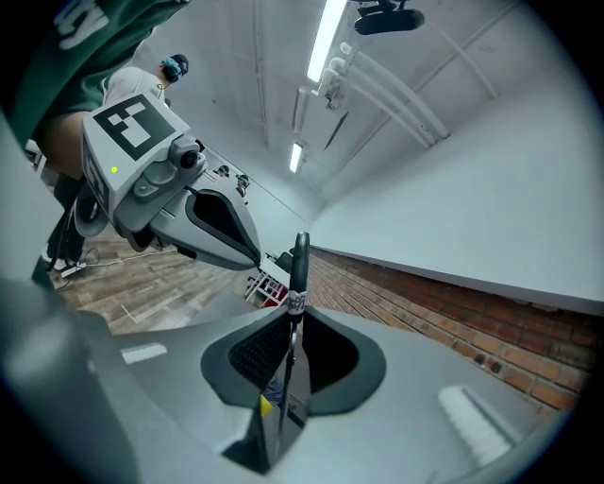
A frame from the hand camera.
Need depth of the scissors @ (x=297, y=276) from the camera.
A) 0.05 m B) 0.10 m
B)
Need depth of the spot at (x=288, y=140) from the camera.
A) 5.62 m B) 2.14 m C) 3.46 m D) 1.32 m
C)
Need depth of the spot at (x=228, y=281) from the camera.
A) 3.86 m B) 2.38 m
B)
